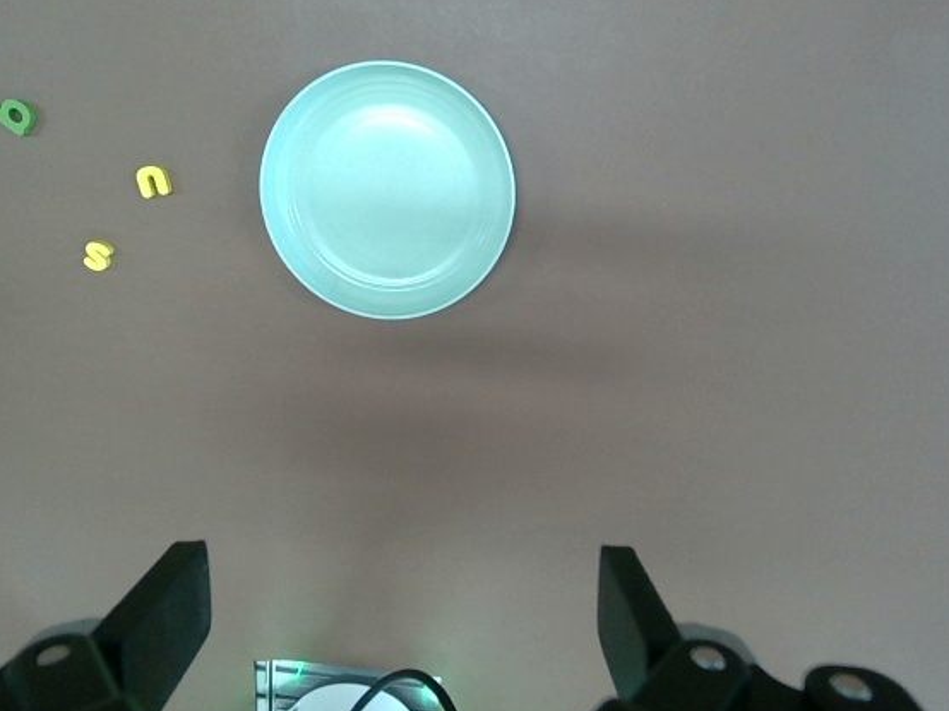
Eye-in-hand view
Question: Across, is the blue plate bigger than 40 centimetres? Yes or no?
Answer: No.

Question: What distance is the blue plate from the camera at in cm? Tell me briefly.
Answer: 53.1 centimetres, roughly.

